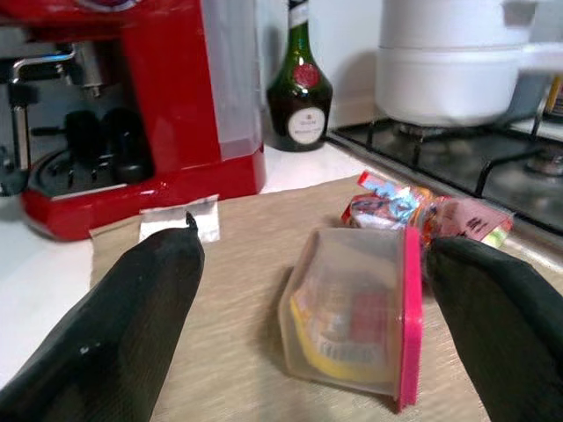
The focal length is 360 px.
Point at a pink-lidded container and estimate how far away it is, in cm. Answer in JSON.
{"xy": [350, 308], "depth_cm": 18.0}
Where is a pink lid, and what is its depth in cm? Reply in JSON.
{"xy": [411, 258], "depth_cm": 18.9}
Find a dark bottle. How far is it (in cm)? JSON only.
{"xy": [300, 92], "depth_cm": 49.7}
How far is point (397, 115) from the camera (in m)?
0.50
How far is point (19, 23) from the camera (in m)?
0.27
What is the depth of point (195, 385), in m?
0.19
